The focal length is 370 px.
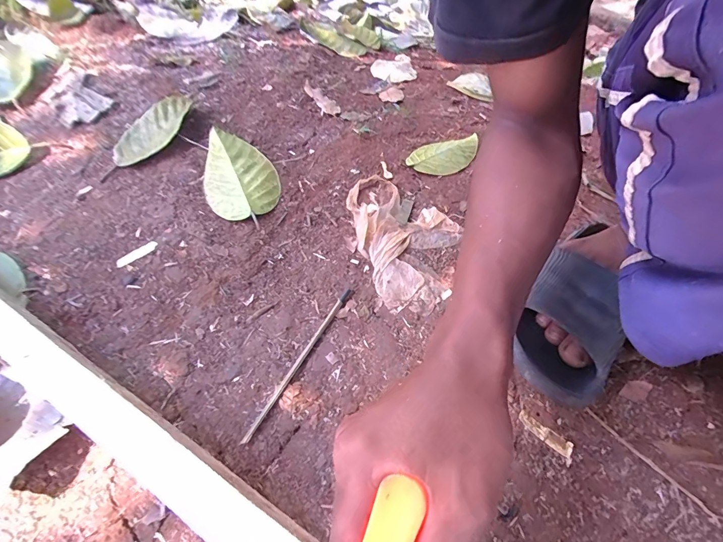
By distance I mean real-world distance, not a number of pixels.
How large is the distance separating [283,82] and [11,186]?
1.630 feet

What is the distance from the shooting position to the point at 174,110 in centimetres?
66.1

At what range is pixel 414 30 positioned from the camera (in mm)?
1721

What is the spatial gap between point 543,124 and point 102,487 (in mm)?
512

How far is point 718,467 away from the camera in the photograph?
0.337 m

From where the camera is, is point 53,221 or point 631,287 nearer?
point 631,287

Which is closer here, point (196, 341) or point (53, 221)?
point (196, 341)

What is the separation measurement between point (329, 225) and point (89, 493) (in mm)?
379

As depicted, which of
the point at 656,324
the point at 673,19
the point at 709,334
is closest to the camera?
the point at 673,19

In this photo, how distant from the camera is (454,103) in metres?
0.805

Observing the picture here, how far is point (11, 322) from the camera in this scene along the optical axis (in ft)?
1.280

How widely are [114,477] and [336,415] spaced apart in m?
0.221

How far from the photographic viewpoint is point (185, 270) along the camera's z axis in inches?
18.57

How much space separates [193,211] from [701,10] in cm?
53.7

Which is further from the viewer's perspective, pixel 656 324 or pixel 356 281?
pixel 356 281

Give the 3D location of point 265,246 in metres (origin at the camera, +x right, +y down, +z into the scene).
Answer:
(-0.127, -0.033, 0.491)

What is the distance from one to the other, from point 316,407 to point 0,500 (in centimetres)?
30.8

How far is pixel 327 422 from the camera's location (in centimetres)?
37.0

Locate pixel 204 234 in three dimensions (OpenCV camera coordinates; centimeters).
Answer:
(-21.2, -4.9, 50.0)

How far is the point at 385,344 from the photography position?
406mm

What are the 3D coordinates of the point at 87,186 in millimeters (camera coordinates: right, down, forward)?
(-418, -130, 566)

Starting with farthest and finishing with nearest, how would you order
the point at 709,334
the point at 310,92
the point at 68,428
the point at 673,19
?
the point at 310,92, the point at 68,428, the point at 709,334, the point at 673,19

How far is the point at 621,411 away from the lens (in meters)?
0.368
